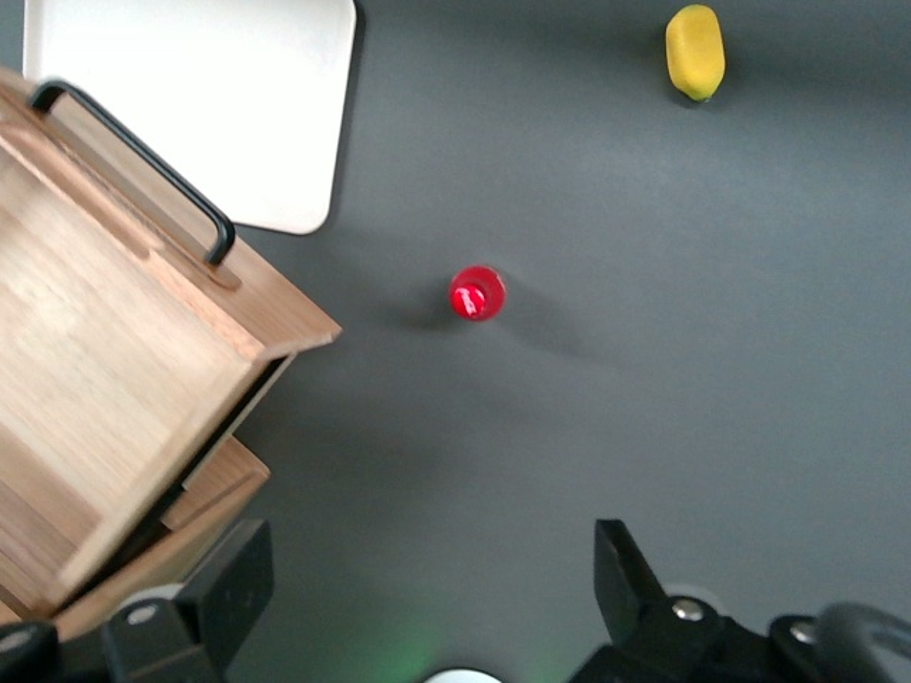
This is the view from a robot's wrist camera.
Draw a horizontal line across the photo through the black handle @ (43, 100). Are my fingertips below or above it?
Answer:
Below.
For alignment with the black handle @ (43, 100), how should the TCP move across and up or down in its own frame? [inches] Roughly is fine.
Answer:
Left: 11 in / up: 7 in.
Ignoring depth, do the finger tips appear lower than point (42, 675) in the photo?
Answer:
No.
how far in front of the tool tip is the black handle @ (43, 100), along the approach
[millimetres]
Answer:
Approximately 238 mm.
